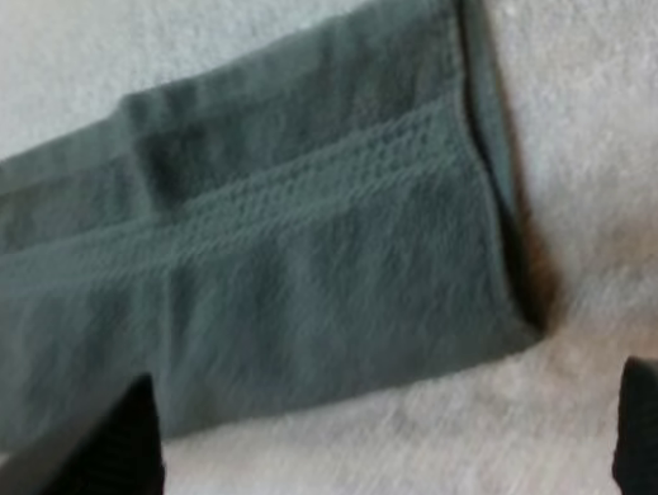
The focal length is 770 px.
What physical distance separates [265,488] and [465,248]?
126 millimetres

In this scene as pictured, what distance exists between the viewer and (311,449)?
0.295 metres

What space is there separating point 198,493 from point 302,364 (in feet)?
0.252

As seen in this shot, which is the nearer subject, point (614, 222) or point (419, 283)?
point (614, 222)

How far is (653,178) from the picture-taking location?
234 millimetres

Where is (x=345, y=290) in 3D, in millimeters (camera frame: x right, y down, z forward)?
(6, 16, 288)

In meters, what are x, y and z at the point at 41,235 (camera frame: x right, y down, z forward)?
(-0.141, -0.006, 0.382)

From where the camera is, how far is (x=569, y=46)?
0.819ft

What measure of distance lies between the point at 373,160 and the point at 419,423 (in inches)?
3.79

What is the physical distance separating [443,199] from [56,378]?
213 millimetres

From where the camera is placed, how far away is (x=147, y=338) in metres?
0.342

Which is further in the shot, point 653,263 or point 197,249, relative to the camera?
point 197,249

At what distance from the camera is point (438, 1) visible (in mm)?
275

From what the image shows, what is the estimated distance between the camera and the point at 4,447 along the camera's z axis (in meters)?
0.387

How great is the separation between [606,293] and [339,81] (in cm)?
12.6

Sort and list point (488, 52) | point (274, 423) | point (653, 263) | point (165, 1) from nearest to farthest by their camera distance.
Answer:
point (653, 263), point (488, 52), point (274, 423), point (165, 1)

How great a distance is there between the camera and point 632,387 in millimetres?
104

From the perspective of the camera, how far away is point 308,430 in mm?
296

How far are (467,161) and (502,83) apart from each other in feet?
0.094

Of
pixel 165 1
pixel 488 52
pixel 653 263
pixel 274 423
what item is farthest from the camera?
pixel 165 1

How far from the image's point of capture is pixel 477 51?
26.6 centimetres

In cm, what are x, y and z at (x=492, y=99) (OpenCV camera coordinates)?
(5.6, -5.0, 26.2)

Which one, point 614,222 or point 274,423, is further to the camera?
point 274,423
